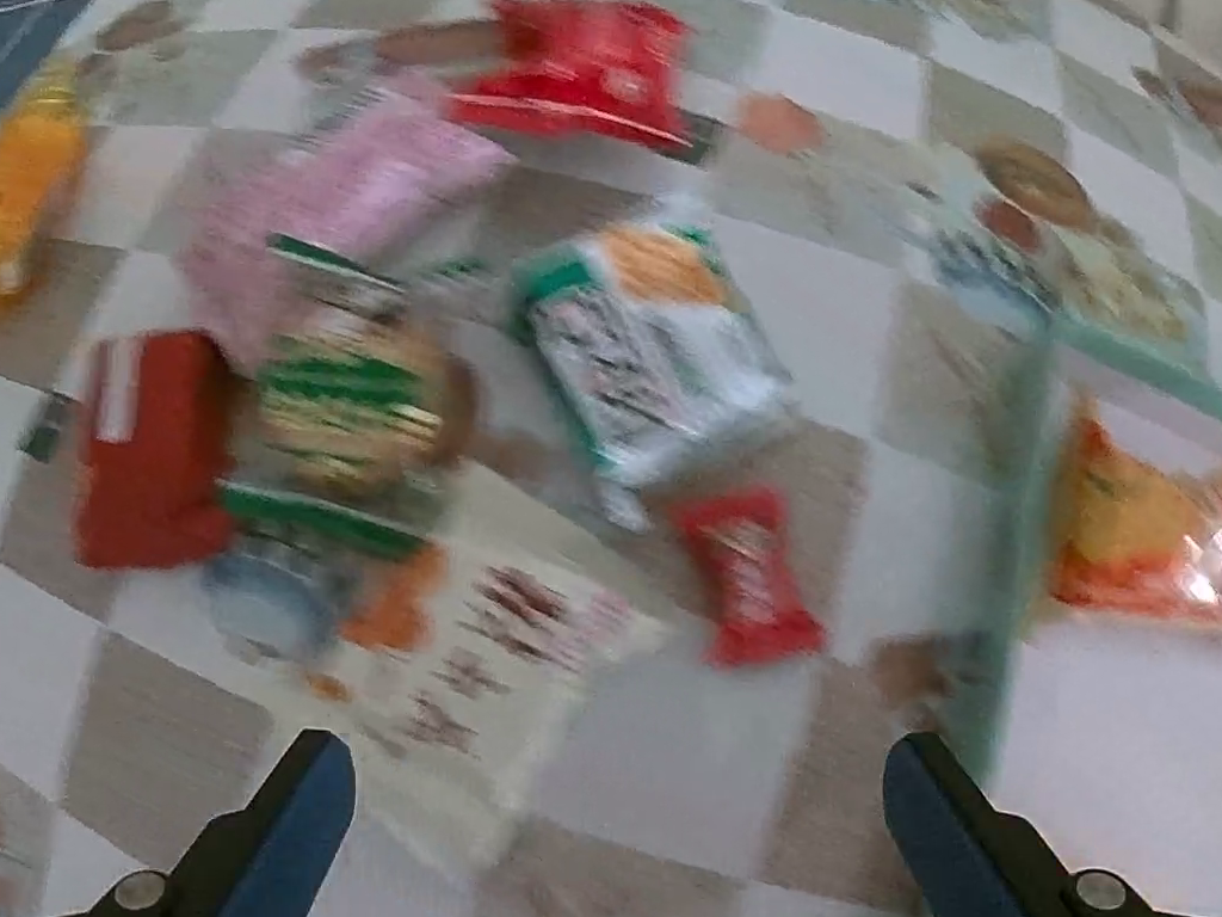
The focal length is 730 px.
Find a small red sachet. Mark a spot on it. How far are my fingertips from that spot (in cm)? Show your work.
Where the fingertips would meet: at (612, 732), depth ≈ 13.1 cm
Small red sachet: at (739, 542), depth ≈ 17.5 cm
Ahead = object depth − fingertip depth = 17.5 − 13.1 = 4.4 cm
Right of the fingertips ≈ 3.0 cm
Down from the fingertips ≈ -3.4 cm
Straight-line distance = √(ahead² + right² + down²) = √(4.4² + 3.0² + (-3.4)²) = 6.3 cm
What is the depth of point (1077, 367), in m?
0.19
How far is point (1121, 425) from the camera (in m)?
0.19
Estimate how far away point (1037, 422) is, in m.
0.17
